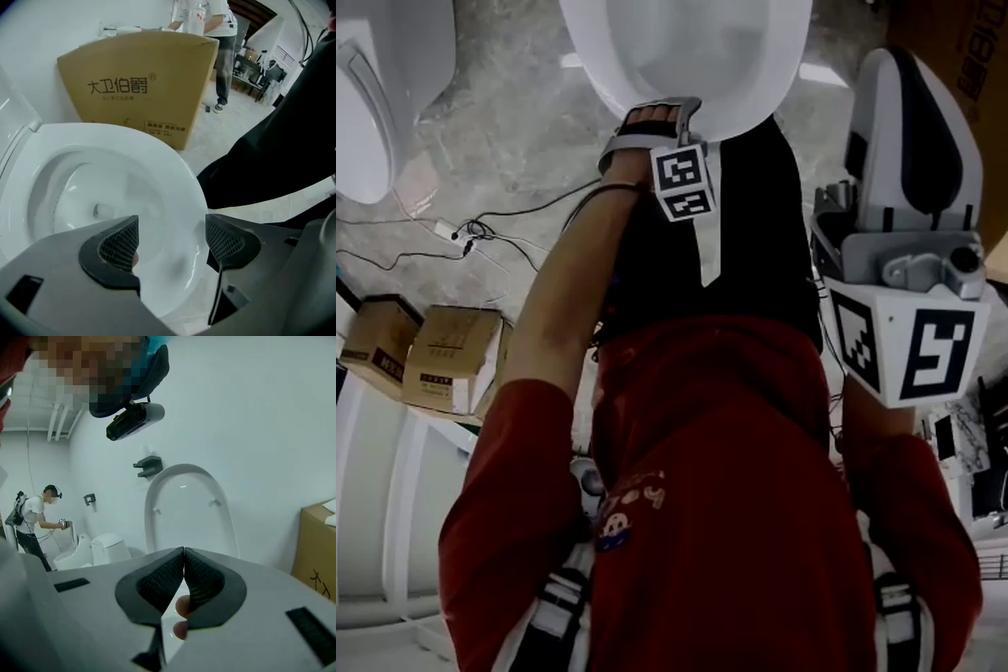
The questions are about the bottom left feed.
The lid at x=187, y=509 — depth in mm? A rough figure will do.
=> The depth at the lid at x=187, y=509 is 431 millimetres.
Which is more close to camera, the spot at x=195, y=430 or the spot at x=255, y=445?
=> Measured from the camera, the closer of the spot at x=195, y=430 and the spot at x=255, y=445 is the spot at x=255, y=445.
camera to the spot at x=150, y=464 distance pls
(in mm) A rough figure will do.
=> The camera is separated from the spot at x=150, y=464 by 680 millimetres.
